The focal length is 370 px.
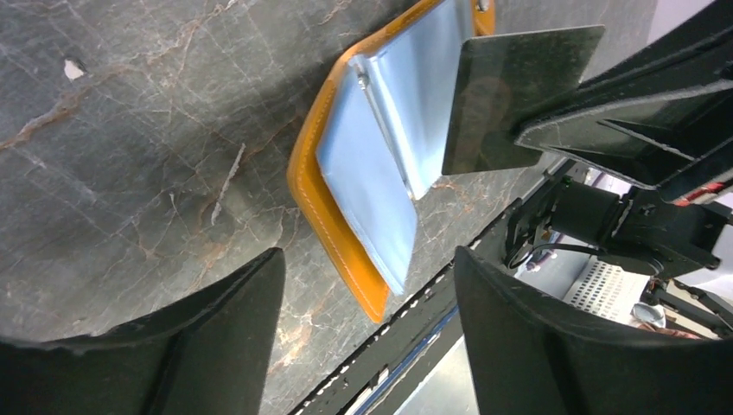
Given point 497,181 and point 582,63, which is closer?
point 582,63

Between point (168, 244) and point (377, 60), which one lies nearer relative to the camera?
point (168, 244)

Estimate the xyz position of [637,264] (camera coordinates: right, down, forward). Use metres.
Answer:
(0.256, 0.054, 0.358)

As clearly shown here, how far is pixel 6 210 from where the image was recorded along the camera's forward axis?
0.337 ft

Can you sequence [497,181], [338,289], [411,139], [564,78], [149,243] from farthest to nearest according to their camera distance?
[497,181] > [338,289] > [411,139] > [564,78] > [149,243]

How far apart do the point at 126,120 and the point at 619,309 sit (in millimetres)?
782

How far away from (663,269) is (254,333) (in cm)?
39.7

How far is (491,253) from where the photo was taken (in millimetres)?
375

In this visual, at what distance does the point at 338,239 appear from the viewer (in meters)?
0.143

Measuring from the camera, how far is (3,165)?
0.325ft

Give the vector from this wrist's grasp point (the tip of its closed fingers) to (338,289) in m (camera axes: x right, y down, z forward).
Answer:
(-0.018, 0.029, 0.072)

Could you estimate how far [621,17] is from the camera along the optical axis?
407 mm

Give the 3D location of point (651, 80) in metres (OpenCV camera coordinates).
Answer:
(0.117, -0.053, 0.155)

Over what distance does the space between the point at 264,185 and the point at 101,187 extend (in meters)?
0.058

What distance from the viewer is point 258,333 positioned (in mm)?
109

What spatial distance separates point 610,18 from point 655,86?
299 mm

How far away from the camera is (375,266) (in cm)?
16.8

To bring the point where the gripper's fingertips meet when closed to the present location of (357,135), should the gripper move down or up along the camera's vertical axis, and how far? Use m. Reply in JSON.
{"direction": "up", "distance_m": 0.048}

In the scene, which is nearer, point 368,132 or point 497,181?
point 368,132

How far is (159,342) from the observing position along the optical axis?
0.062m

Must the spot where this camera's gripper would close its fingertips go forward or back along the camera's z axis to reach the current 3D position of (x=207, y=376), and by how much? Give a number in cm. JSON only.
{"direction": "back", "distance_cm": 7.3}

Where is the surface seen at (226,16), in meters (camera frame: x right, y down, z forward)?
(-0.049, -0.064, 0.124)

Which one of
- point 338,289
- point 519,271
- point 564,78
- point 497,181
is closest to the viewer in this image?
point 564,78

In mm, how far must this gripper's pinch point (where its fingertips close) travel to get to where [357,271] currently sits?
14

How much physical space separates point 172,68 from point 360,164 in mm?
72

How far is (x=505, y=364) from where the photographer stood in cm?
8.8
